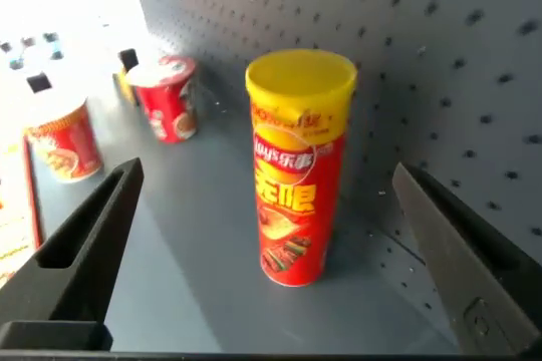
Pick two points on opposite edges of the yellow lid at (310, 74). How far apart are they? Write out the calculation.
Physical size ~ 6.8 cm
Edges: (246, 71), (355, 77)
Size in the image = sqrt((355 - 246)**2 + (77 - 71)**2) = 109 px
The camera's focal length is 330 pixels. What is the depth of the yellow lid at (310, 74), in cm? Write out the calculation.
Depth = focal length * physical size / size in the image = 330 * 6.8 / 109 = 20.6 cm
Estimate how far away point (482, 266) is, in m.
0.077
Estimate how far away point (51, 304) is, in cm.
6.8
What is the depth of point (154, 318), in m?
0.318
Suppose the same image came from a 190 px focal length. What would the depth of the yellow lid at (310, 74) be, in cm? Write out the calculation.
Depth = focal length * physical size / size in the image = 190 * 6.8 / 109 = 11.9 cm
